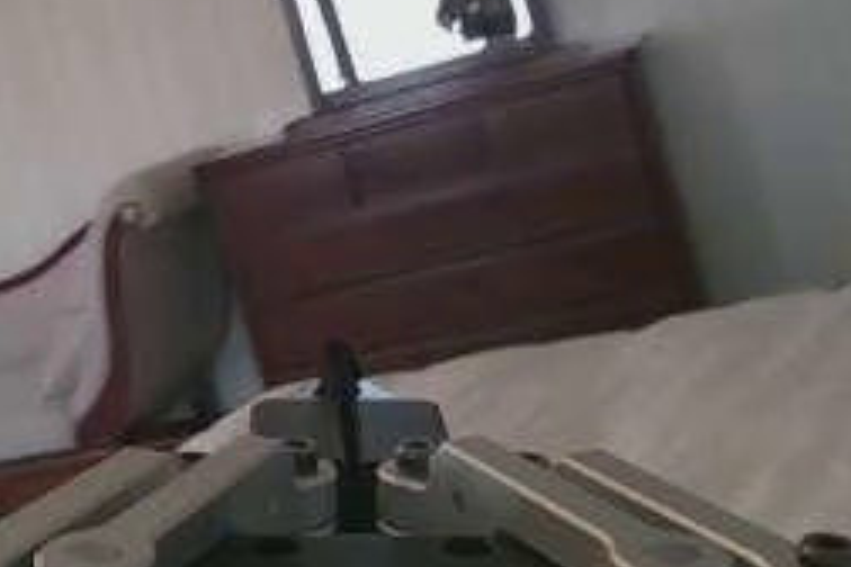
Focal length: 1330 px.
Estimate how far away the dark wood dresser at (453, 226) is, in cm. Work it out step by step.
Physical size ≈ 113.2 cm
Endpoints: (237, 286), (666, 168)
Size in pixels = √((666 - 237)² + (286 - 168)²) = 445 px
Depth = focal length × physical size / size in pixels = 1330 × 113.2 / 445 = 338.3 cm
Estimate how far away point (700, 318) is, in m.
1.662
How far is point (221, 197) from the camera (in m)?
3.474
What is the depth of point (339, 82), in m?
3.785
